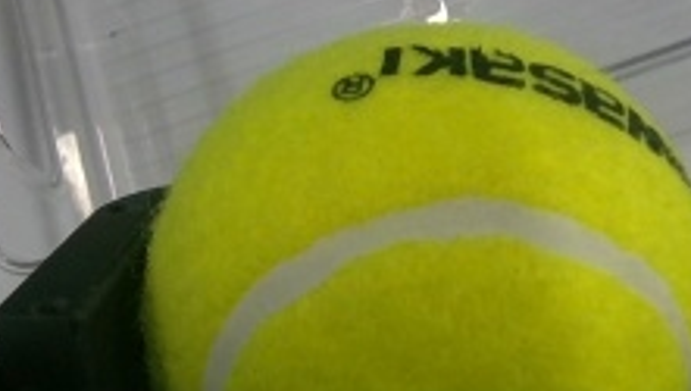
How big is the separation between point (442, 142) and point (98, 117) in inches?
8.01

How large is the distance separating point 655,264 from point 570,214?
0.43 inches

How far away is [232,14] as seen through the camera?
0.253 m

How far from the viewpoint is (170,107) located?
9.47 inches

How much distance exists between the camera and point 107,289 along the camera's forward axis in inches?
2.93

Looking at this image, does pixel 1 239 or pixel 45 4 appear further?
pixel 45 4

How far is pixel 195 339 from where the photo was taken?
66 millimetres

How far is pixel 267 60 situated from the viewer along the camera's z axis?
245mm

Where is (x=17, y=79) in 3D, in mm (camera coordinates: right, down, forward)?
(-117, -41, 249)

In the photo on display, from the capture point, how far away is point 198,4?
25.5cm

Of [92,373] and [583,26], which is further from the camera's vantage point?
[583,26]

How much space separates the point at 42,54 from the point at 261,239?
0.220 m

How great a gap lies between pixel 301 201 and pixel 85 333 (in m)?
0.027

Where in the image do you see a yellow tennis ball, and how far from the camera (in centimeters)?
(436, 304), 5.8 centimeters

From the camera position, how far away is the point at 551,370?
59mm

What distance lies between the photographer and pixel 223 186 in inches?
2.71

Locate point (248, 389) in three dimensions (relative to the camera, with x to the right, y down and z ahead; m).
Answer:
(-0.009, 0.018, 0.062)

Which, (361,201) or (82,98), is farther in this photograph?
(82,98)
